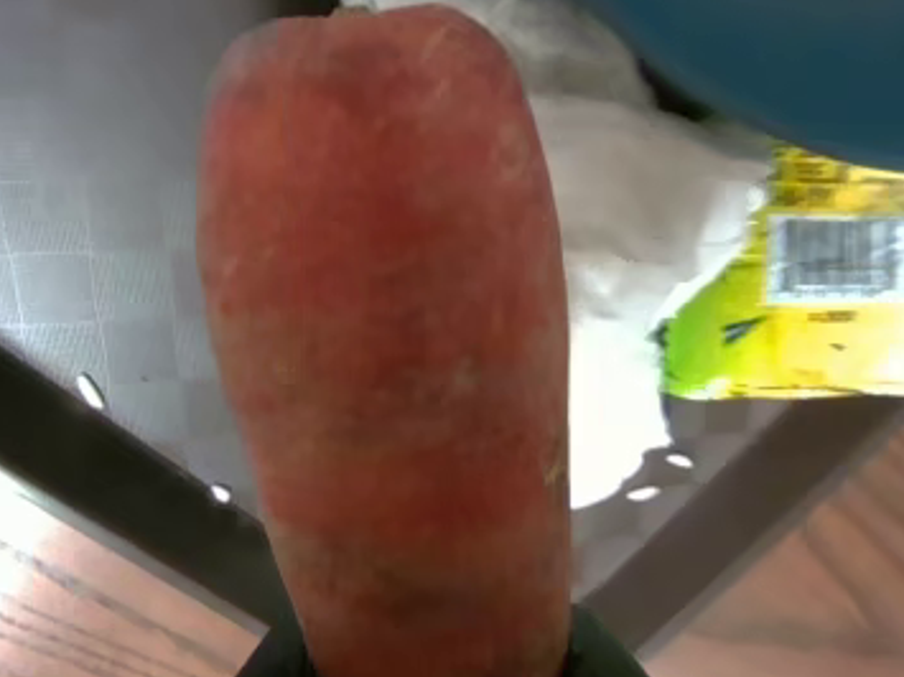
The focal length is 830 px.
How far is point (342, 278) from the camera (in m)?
0.062
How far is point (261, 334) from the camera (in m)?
0.064
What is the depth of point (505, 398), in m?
0.067
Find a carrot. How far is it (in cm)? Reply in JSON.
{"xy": [375, 204], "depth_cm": 6.0}
